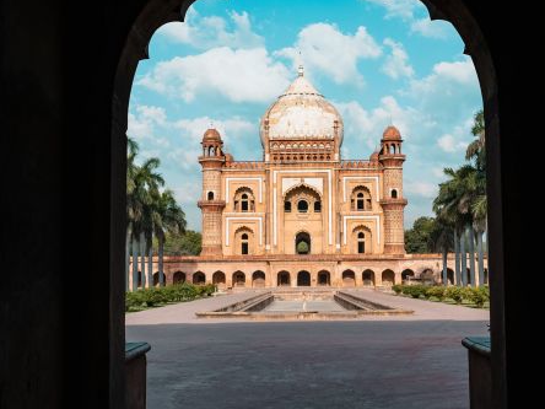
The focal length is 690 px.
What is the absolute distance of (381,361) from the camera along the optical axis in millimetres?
8994

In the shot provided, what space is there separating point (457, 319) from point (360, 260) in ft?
100

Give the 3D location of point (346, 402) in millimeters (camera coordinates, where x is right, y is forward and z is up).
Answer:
(678, 6244, -1804)

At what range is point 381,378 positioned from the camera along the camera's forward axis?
7.58 metres

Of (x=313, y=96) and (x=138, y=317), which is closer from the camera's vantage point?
(x=138, y=317)

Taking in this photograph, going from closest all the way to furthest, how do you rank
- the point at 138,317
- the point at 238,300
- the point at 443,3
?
the point at 443,3, the point at 138,317, the point at 238,300

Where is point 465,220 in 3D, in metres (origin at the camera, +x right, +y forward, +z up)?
(8.91, 31.32, -0.74)

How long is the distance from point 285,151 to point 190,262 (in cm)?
1038

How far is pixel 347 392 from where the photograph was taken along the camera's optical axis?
676cm

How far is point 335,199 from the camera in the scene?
48608 mm

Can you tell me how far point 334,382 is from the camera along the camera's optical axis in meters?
7.37

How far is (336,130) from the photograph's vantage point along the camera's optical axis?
50180mm

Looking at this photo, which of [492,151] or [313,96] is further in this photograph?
[313,96]

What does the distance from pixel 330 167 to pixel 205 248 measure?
10.6 metres

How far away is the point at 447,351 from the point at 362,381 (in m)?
2.96

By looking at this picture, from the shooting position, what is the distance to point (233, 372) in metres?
8.17

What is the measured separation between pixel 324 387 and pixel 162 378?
1941mm

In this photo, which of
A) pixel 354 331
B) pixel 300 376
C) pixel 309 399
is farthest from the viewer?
pixel 354 331

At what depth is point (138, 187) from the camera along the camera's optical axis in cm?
3281

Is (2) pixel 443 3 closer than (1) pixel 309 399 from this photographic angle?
Yes

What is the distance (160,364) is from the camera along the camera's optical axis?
9.06 meters

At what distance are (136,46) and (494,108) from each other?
2045 millimetres

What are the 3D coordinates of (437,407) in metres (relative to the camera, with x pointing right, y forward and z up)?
(1.44, 5.94, -1.77)
